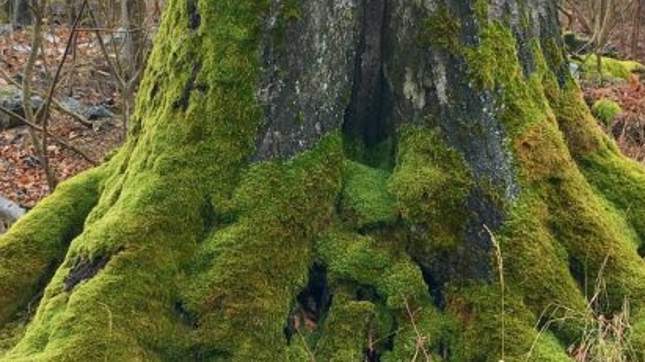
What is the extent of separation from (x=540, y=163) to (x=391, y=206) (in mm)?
714

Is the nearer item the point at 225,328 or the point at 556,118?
the point at 225,328

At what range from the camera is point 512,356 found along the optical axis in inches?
139

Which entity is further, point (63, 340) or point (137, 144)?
point (137, 144)

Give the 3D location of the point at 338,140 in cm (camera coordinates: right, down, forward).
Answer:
(7, -18, 392)

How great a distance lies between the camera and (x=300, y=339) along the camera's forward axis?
3.66 meters

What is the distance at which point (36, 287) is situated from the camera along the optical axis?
13.9 ft

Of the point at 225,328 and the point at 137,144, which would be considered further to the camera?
the point at 137,144

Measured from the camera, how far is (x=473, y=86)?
3.85m

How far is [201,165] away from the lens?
3.83m

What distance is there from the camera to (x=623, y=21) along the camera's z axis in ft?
51.1

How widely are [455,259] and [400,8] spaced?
1.16m

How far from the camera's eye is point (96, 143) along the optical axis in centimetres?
919

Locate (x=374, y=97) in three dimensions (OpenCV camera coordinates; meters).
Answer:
(0.25, -0.39, 4.14)

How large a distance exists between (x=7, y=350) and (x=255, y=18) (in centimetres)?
183

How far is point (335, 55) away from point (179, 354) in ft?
4.81

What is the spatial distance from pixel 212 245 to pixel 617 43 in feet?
44.3

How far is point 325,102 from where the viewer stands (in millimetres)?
3916

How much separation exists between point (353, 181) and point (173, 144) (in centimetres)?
82

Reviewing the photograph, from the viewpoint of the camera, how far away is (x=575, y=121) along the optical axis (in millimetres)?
4369

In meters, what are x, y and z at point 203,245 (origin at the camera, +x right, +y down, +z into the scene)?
(-0.51, 0.28, 3.76)
